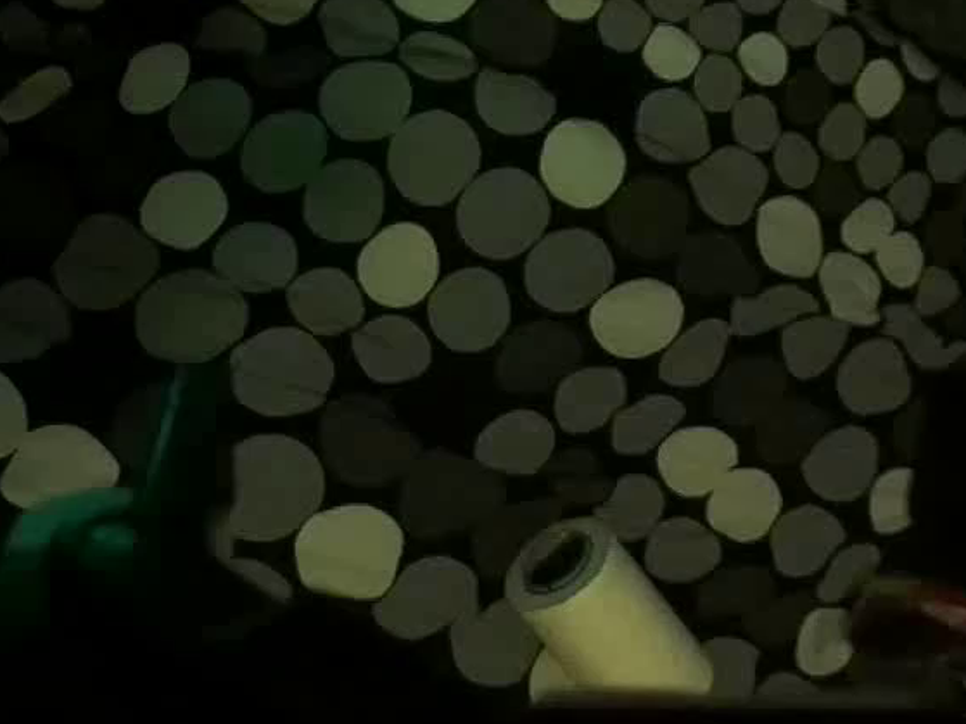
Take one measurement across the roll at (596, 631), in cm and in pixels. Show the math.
Actual span ≈ 6.3 cm
Edges: (556, 662), (656, 587)
Span in the image = √((656 − 556)² + (662 − 587)²) = 125 px
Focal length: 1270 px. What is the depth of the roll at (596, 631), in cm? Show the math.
Distance from the camera = focal length × actual span ÷ span in the image = 1270 × 6.3 ÷ 125 = 64.0 cm
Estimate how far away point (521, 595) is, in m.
0.637
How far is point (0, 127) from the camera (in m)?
0.608
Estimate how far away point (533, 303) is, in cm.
63.9
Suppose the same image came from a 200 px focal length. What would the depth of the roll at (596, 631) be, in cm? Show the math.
Distance from the camera = focal length × actual span ÷ span in the image = 200 × 6.3 ÷ 125 = 10.1 cm
